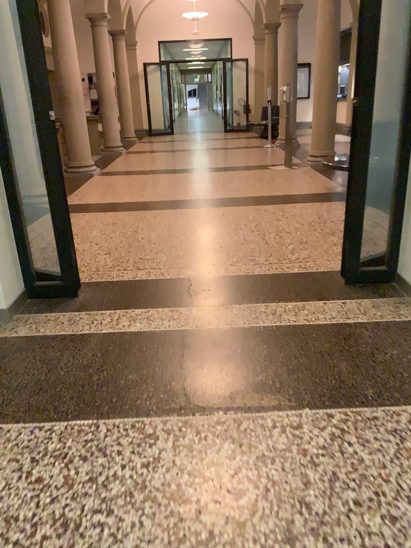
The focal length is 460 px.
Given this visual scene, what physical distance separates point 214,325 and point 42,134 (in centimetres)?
150

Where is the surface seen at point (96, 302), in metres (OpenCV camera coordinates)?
(-0.70, 0.22, 2.97)

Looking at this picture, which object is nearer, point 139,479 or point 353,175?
point 139,479

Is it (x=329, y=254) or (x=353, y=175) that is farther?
(x=329, y=254)

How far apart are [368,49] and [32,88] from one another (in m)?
1.94

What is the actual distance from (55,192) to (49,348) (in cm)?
97

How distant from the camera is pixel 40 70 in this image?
102 inches

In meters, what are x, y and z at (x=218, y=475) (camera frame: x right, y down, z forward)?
(0.05, 0.72, 1.59)

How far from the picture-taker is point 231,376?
2123mm

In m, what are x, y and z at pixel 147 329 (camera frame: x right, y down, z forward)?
(-0.33, 0.35, 2.61)

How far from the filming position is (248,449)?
1.70 metres

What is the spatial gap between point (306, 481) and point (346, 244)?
184cm

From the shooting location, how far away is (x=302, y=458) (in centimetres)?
165

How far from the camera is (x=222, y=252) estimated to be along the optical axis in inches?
149

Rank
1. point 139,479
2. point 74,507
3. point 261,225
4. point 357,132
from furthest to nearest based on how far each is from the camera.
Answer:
1. point 261,225
2. point 357,132
3. point 139,479
4. point 74,507

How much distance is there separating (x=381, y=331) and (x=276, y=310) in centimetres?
61

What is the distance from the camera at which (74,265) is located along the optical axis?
3238 mm

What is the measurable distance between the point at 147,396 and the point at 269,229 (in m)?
2.68

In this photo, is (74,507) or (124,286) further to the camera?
(124,286)

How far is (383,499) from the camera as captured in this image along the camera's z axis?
1478mm

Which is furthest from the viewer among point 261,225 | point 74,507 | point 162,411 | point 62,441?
point 261,225

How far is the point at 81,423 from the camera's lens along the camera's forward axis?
1.86m

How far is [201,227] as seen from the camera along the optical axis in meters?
4.51
